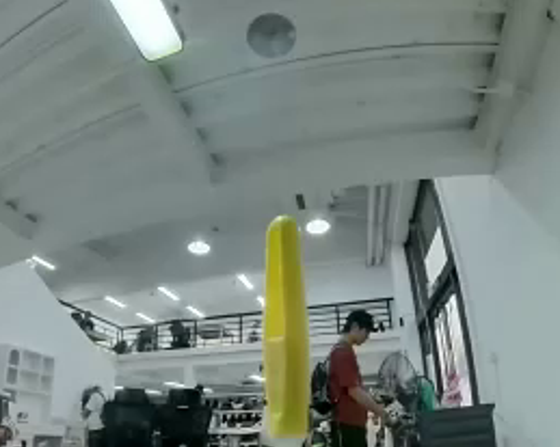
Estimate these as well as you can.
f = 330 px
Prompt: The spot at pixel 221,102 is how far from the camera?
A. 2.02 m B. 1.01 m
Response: A

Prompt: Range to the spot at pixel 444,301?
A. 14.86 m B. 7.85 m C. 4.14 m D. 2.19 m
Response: C

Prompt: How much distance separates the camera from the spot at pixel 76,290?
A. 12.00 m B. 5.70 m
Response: B

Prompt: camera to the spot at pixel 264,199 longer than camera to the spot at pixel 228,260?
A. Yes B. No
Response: B

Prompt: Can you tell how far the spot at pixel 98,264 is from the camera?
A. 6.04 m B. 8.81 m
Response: A

